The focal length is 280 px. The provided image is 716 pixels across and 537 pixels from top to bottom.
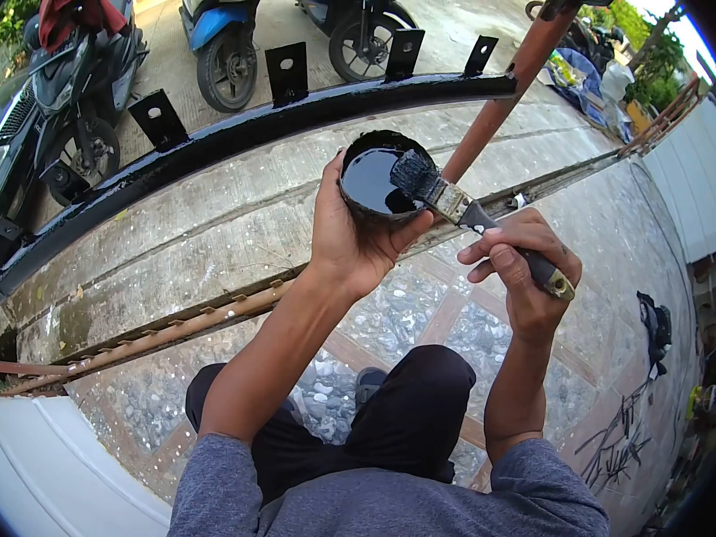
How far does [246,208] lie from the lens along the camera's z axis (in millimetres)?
969

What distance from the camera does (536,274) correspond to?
0.17 metres

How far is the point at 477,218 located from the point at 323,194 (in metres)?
0.12

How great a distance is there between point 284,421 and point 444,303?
2.011 ft

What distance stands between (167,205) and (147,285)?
0.36m

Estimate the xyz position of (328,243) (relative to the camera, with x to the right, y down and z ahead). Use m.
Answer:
(-0.023, -0.019, 0.213)

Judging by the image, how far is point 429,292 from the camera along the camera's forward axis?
0.86 metres

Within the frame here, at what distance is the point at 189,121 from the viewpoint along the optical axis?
111.9 centimetres

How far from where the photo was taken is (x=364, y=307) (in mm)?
833

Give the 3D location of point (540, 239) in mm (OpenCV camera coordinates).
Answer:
(126, -18, 158)

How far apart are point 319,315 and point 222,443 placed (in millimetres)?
177

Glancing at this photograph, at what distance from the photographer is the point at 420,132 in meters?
1.18

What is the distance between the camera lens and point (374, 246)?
10.19 inches

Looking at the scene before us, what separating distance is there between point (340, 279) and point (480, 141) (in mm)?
371

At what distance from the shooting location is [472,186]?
1083mm

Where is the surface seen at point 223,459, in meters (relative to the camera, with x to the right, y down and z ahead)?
(-0.128, 0.190, 0.199)

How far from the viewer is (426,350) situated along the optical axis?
0.38 m
